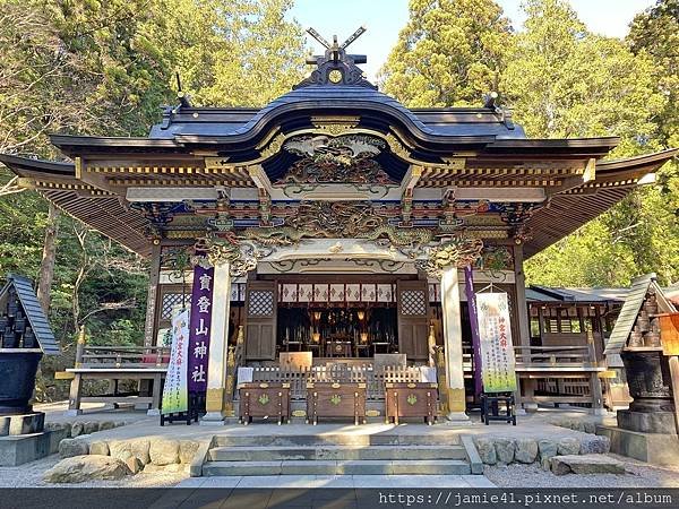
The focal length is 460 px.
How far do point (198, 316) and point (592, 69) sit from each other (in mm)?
18897

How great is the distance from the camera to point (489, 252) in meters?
10.2

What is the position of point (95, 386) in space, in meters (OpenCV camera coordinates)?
(-8.97, 4.85, 17.02)

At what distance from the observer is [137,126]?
62.0 feet

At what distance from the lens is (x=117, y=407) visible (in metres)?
11.0

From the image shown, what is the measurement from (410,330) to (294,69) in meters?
19.6

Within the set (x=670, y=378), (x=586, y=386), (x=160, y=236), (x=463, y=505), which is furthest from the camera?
(x=586, y=386)

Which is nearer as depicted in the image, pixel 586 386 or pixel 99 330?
pixel 586 386

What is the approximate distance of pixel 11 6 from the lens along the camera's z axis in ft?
44.2

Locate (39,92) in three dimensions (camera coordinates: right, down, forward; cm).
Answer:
(-935, -505, 1439)

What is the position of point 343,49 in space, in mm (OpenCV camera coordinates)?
(71, -3691, 8312)

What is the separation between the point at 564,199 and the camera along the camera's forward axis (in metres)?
8.95

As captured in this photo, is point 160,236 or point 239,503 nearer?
point 239,503

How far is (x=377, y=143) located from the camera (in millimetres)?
7441

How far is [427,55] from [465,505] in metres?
24.1

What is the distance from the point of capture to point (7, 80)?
44.9 ft

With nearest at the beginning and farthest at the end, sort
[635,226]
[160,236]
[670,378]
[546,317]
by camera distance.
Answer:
[670,378]
[160,236]
[546,317]
[635,226]

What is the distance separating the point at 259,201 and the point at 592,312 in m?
11.9

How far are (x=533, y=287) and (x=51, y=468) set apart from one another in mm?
14271

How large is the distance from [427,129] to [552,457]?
4.95 m

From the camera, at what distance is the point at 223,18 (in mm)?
27688

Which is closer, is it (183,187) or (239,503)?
(239,503)

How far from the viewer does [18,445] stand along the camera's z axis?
6367 millimetres
